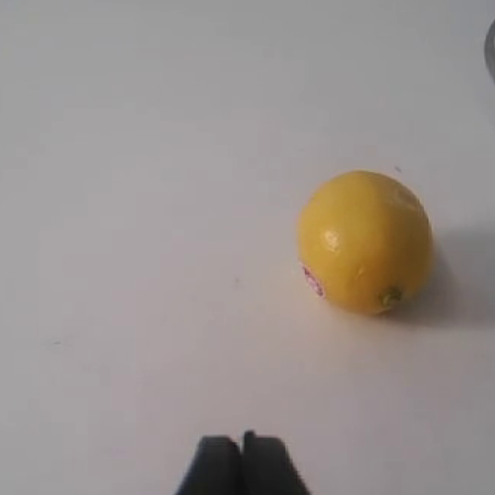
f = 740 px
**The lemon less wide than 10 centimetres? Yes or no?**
Yes

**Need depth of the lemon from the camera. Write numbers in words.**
Twenty-nine centimetres

